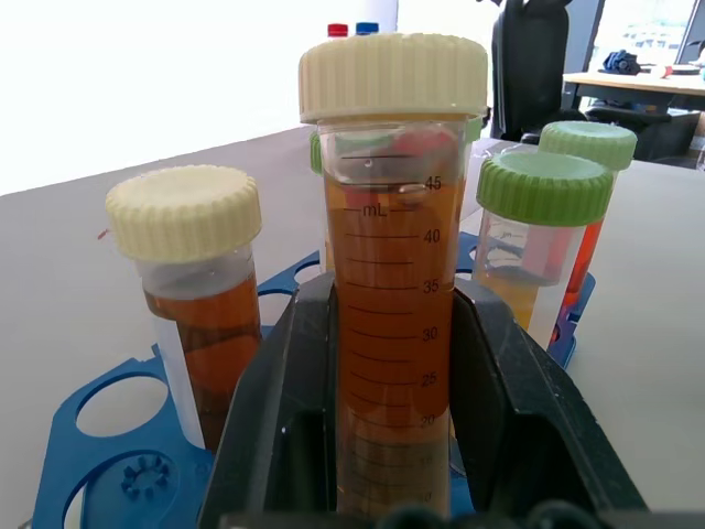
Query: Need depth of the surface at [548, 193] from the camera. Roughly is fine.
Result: 111 mm
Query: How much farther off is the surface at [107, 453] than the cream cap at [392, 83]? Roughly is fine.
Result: 67 mm
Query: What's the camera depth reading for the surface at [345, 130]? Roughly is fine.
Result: 74 mm
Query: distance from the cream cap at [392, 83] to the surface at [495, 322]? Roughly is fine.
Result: 44 mm
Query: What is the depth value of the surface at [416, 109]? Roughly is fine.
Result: 68 mm
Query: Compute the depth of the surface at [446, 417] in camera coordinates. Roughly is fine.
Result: 93 mm
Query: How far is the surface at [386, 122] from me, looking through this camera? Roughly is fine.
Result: 71 mm
